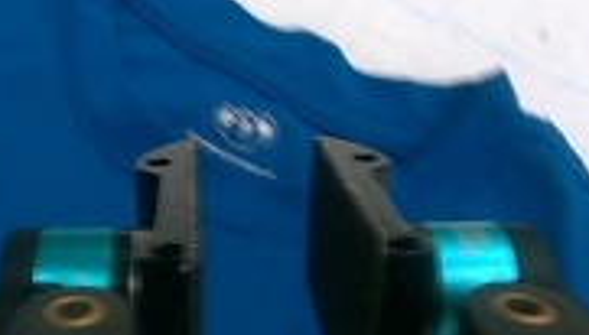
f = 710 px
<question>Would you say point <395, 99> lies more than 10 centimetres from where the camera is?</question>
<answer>yes</answer>
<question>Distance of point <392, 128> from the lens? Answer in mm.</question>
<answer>193</answer>
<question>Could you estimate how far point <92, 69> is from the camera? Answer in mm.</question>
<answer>194</answer>
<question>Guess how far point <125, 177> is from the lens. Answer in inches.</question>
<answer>7.1</answer>
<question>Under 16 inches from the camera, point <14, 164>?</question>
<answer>yes</answer>
